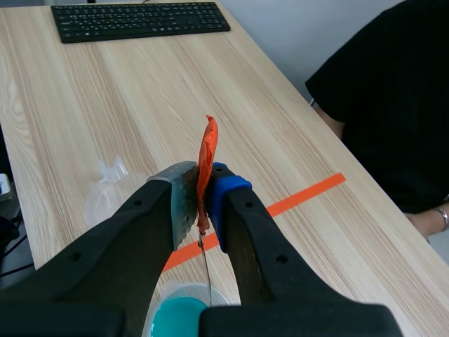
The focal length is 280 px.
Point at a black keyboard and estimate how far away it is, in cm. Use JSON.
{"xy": [92, 22], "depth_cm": 61.0}
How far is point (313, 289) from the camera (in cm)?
5.8
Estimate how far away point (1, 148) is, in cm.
71.9
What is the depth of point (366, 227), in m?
0.499
